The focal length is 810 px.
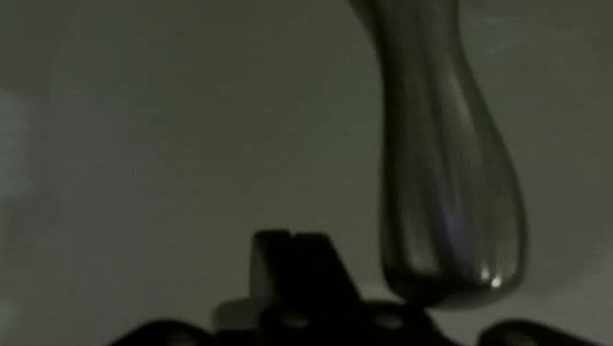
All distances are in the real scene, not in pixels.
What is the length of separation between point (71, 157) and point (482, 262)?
0.15m

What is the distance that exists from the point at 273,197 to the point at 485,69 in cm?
9.2

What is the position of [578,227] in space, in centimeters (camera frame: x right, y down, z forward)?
(9.3, 2.0, 31.0)

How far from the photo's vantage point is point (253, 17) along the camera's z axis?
277mm

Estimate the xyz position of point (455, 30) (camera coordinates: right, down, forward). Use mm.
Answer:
(27, -26, 162)

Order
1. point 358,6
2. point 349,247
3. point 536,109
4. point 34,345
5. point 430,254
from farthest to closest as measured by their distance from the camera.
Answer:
1. point 536,109
2. point 349,247
3. point 34,345
4. point 358,6
5. point 430,254

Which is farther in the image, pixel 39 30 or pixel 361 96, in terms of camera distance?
pixel 361 96

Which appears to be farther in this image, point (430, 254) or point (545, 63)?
point (545, 63)

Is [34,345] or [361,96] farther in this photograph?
[361,96]

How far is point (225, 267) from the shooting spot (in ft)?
0.86

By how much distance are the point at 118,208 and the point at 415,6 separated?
0.13m

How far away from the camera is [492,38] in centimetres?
30.9

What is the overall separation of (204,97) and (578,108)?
138 millimetres

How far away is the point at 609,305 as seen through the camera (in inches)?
12.21

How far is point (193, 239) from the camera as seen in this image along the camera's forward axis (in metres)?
0.26

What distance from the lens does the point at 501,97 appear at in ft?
1.01

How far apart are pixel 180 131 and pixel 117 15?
4.3 cm

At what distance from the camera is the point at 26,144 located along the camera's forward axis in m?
0.24

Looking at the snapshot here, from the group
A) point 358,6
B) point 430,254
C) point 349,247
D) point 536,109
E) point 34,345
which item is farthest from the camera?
point 536,109

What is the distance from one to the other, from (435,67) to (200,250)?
12.7cm

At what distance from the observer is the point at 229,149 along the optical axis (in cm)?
26.8

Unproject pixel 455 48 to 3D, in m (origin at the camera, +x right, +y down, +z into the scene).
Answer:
(0.026, -0.023, 0.158)

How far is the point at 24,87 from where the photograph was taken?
24.7 centimetres
